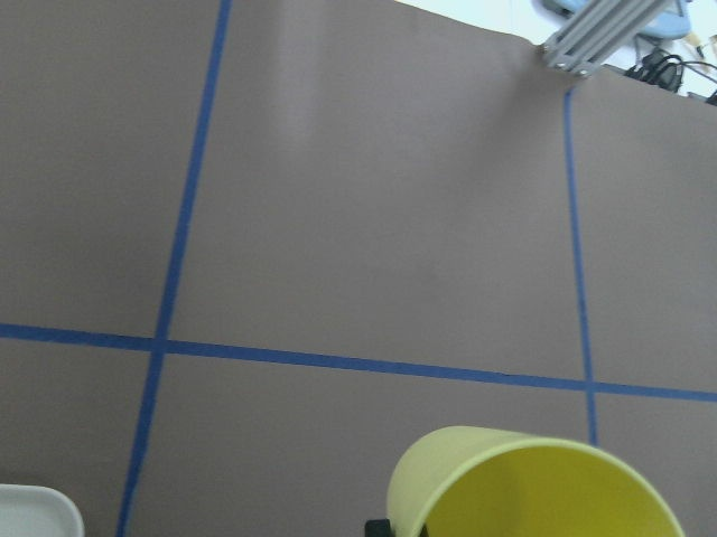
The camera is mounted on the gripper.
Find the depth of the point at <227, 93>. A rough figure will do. about 47 cm
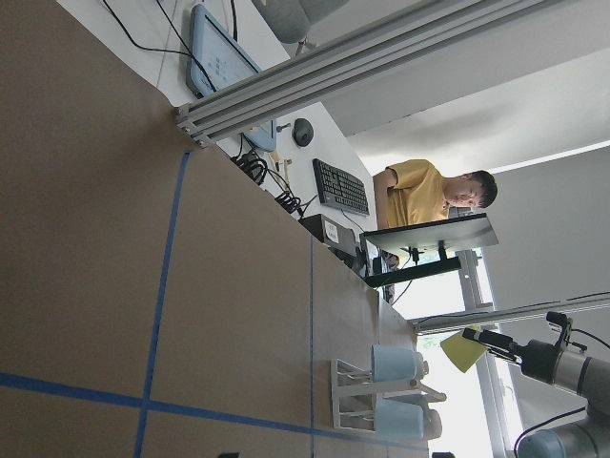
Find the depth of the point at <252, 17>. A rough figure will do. about 121 cm
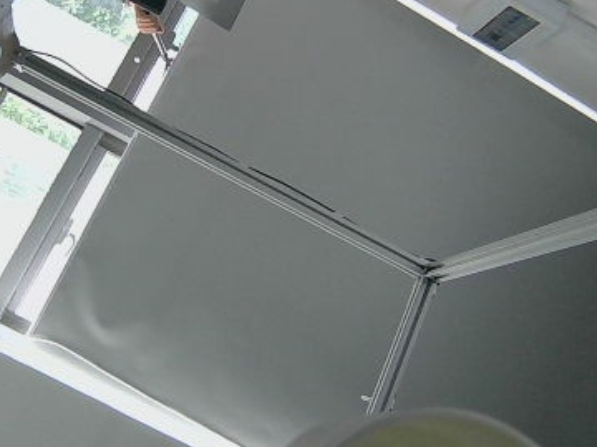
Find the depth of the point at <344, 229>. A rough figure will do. about 150 cm
